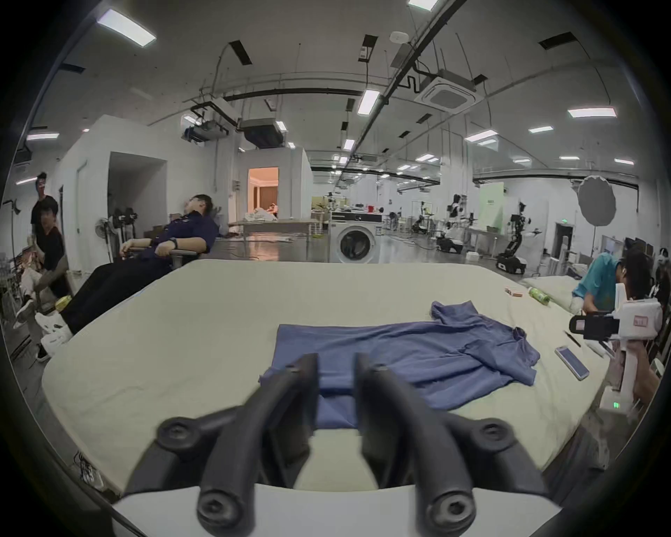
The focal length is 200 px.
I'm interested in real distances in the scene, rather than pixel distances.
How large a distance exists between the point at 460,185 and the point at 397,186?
2664mm

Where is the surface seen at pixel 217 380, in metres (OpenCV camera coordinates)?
(-0.232, 0.217, 0.302)

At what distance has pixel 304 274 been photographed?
36.35 inches

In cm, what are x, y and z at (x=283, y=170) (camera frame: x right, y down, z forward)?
(-186.2, -349.7, 629.6)

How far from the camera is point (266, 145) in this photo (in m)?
5.75

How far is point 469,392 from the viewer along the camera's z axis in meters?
0.28

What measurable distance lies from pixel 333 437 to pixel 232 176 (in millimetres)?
7433

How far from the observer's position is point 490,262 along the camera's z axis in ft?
13.13

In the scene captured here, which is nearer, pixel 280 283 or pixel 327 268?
pixel 280 283

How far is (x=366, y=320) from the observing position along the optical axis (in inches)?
22.19

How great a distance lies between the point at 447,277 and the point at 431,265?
0.22m

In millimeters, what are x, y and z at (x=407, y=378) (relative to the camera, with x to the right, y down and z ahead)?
(141, 215, 336)

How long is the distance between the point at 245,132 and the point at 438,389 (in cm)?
675.9

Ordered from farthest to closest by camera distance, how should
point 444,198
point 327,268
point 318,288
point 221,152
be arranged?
point 444,198, point 221,152, point 327,268, point 318,288

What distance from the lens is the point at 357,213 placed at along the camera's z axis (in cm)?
215.0

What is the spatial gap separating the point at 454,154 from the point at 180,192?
9.19 m

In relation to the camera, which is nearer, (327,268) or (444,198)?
(327,268)

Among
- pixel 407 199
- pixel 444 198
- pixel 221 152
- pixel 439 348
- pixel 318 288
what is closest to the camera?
pixel 439 348

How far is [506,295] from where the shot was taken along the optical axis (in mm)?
732

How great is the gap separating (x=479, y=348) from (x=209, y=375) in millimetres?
609

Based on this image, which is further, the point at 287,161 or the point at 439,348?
the point at 287,161

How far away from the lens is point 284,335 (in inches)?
17.78

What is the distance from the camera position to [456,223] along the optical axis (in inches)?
177.43
